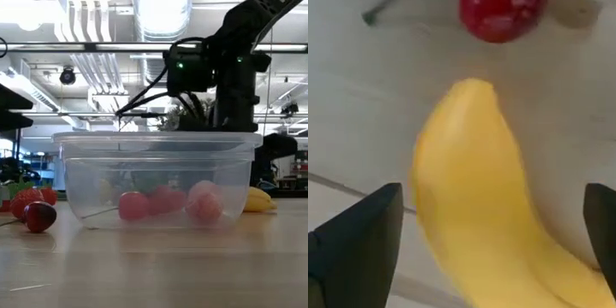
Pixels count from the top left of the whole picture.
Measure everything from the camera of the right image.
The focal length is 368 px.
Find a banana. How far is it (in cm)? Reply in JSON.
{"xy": [487, 217], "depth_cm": 12.1}
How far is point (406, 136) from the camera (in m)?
0.132
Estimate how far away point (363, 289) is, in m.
0.074
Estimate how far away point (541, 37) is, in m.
0.112
